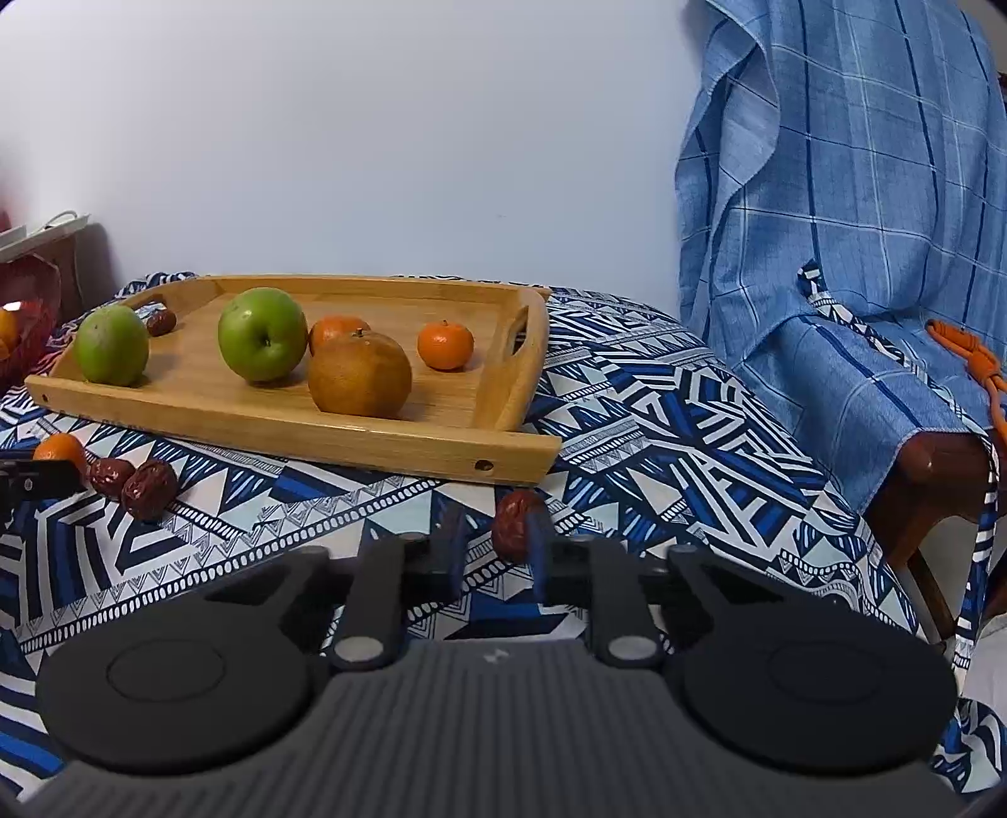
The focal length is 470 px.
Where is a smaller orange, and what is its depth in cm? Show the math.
Pixel: (445, 345)
Edges: (417, 339), (472, 352)
Apparent size = √((472 − 417)² + (352 − 339)²) = 57 px
Actual size ≈ 3.5 cm
Distance = focal length × actual size / apparent size = 470 × 3.5 / 57 = 28.9 cm
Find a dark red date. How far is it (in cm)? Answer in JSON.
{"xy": [148, 493], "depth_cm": 16.2}
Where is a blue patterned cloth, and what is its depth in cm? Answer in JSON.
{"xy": [848, 137], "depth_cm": 40.3}
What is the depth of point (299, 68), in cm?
47.0
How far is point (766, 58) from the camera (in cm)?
33.2
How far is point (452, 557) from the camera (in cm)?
9.7
